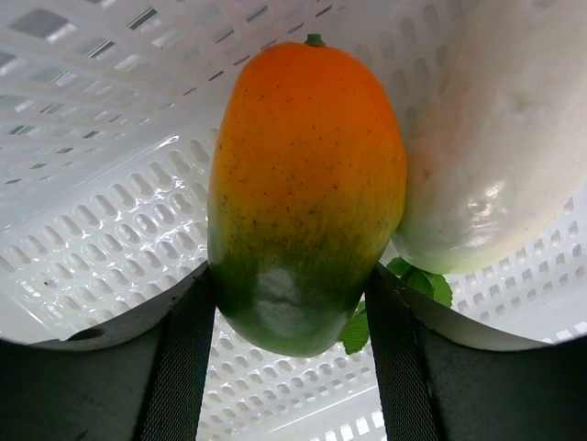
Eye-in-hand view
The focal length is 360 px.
Prompt: how far away is the white perforated basket at (92, 184) from pixel (205, 362)
Give it in cm.
Response: approx. 9.3 centimeters

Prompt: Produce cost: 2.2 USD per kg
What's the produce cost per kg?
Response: The produce costs 2.2 USD per kg.

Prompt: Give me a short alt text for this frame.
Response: Gripper at a papaya-like fruit in a white basket

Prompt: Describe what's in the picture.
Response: A gripper's two dark fingers are at an orange and green fruit in a white perforated basket, with a large pale oblong item and some green leaves beside it.

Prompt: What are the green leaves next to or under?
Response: The green leaves are partly under the orange and green fruit, next to the big white item.

